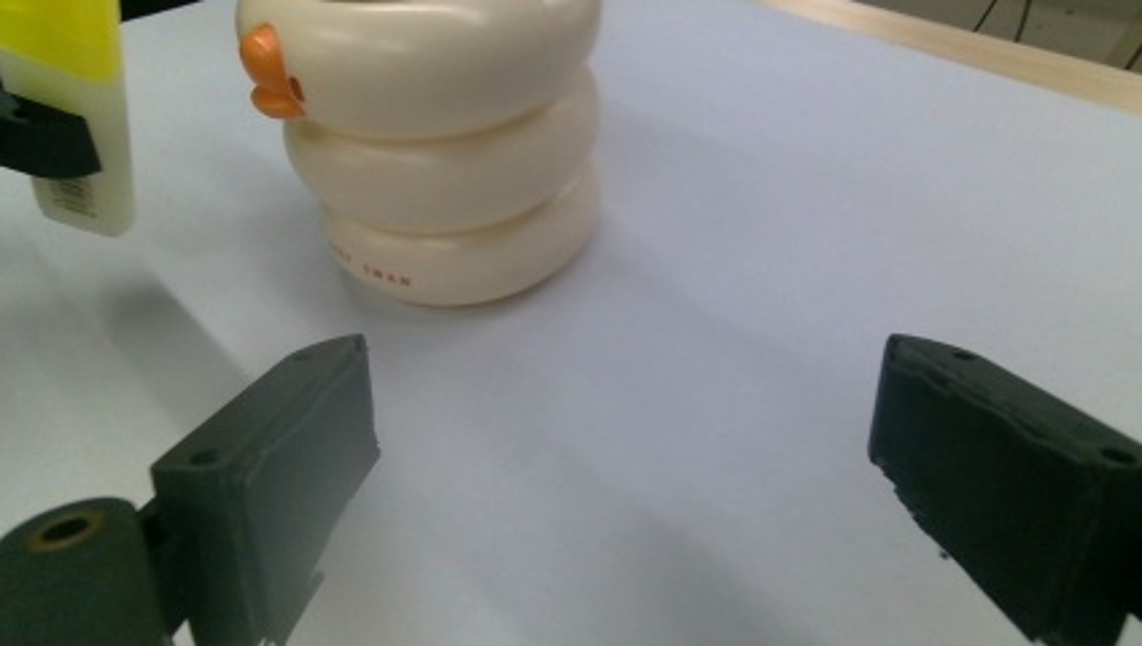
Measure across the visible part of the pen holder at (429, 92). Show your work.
Real size ≈ 8.9 cm
Edge pixels: (289, 152), (588, 152)
Size in the image = 588 − 289 = 299 px
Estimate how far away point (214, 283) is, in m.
0.22
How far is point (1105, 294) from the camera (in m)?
0.20
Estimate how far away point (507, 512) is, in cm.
15.5
